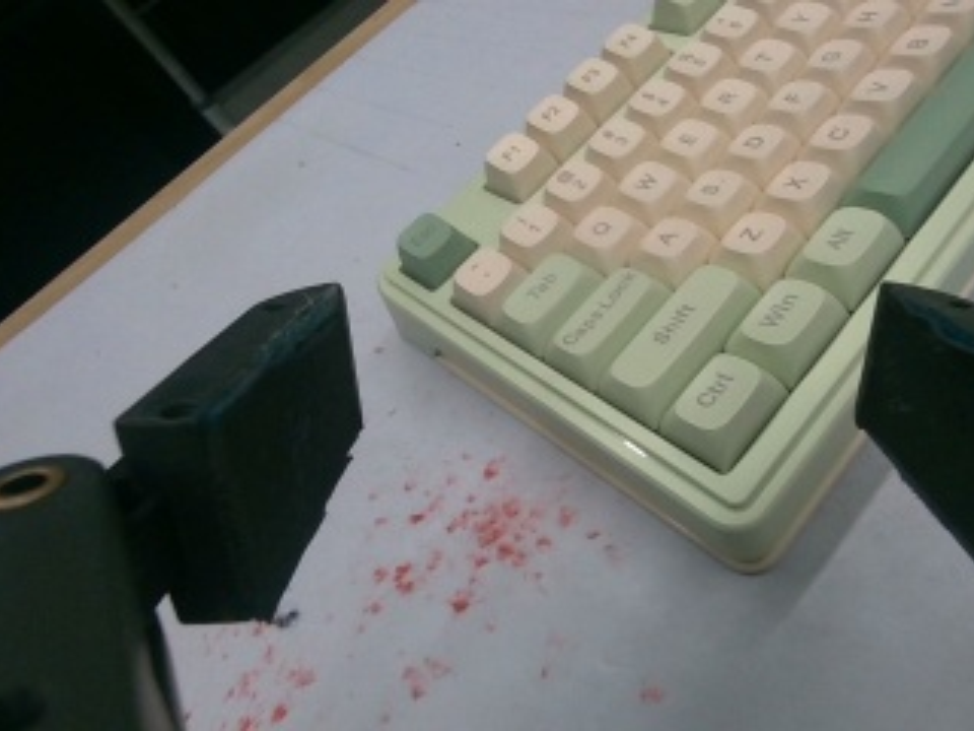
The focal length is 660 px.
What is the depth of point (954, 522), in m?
0.084
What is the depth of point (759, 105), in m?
0.187
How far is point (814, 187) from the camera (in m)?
0.158
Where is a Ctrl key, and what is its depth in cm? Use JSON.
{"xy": [728, 403], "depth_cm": 13.4}
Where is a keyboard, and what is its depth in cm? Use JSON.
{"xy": [786, 150], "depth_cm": 17.2}
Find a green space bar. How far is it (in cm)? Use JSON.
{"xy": [905, 184], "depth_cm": 15.0}
